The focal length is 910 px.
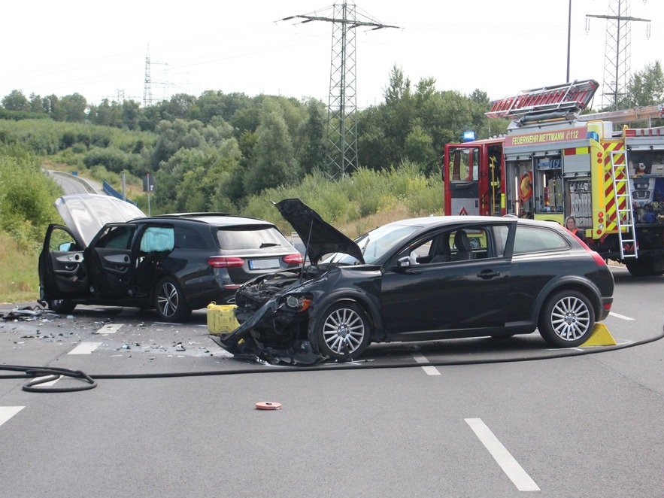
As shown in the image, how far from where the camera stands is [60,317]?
1456cm

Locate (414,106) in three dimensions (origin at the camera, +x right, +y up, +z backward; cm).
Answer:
(638, 1099, -6991)

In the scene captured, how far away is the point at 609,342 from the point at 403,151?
57.3m

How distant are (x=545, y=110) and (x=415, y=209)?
1944cm

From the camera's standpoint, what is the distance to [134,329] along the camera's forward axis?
12998 millimetres

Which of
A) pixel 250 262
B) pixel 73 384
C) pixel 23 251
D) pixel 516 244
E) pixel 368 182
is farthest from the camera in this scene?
pixel 368 182

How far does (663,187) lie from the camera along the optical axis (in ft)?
61.1

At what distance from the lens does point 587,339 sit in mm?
10738

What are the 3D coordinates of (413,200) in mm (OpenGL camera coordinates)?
(3700, 2191, -41004)

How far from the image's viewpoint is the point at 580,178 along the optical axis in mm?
18309

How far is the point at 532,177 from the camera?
65.5 ft

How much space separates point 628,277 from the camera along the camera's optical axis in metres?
19.7

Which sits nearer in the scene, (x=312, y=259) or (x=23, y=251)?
(x=312, y=259)

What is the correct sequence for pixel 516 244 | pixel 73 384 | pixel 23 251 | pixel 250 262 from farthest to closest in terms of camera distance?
pixel 23 251 > pixel 250 262 > pixel 516 244 > pixel 73 384

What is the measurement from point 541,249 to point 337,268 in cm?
254

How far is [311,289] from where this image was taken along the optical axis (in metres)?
9.75

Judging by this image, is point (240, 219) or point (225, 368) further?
point (240, 219)

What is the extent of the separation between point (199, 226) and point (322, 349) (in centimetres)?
427

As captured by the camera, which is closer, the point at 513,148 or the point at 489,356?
the point at 489,356

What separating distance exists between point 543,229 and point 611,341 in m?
1.53

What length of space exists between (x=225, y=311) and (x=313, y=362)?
1.89 m

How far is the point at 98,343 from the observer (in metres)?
11.7

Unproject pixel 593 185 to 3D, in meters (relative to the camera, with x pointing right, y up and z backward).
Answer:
(5.15, 1.25, -17.91)
